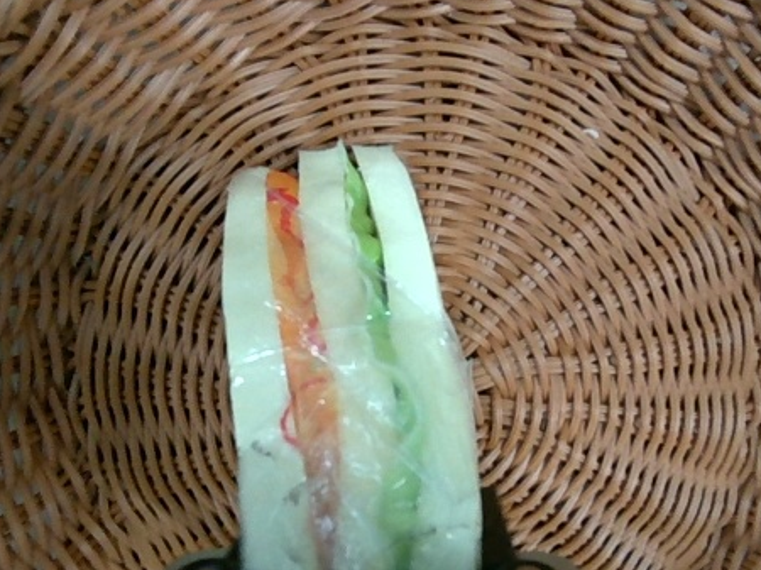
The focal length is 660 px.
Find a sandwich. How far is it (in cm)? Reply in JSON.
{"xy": [349, 376], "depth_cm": 13.9}
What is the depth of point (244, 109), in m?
0.19
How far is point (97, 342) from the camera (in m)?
0.20
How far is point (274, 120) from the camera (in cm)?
19.4
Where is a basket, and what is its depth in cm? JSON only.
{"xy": [687, 164], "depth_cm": 19.7}
